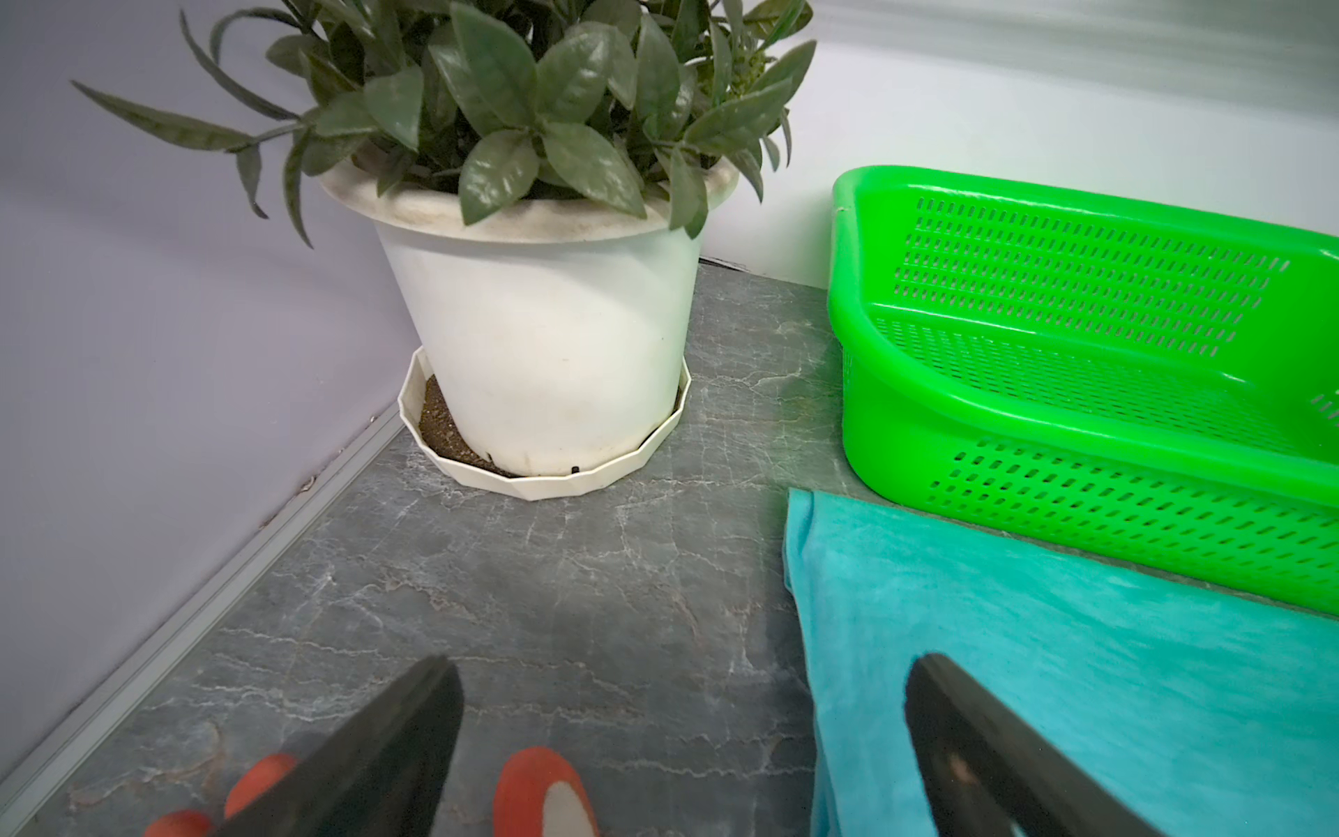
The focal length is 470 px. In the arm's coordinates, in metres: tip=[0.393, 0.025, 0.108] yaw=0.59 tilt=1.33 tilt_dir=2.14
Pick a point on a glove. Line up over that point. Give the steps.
Glove: at (544, 790)
Where the gripper would land: (650, 803)
Error right in the image ≈ -0.034 m
Error up in the image ≈ 0.001 m
Image right, in the arm's axes = (cos(yaw), sin(yaw)) = (cos(0.59), sin(0.59)) = (0.831, 0.556)
Image up, in the arm's axes = (-sin(yaw), cos(yaw)) = (-0.556, 0.831)
Move = error right × image right + error up × image up = -0.034 × (0.831, 0.556) + 0.001 × (-0.556, 0.831) = (-0.029, -0.018) m
Target = tip + move = (0.393, 0.025) + (-0.029, -0.018) = (0.364, 0.007) m
Length of the move = √((-0.029)² + (-0.018)²) = 0.034 m
Lined up to begin with (within 0.02 m)? 0.034 ≥ 0.02, so no
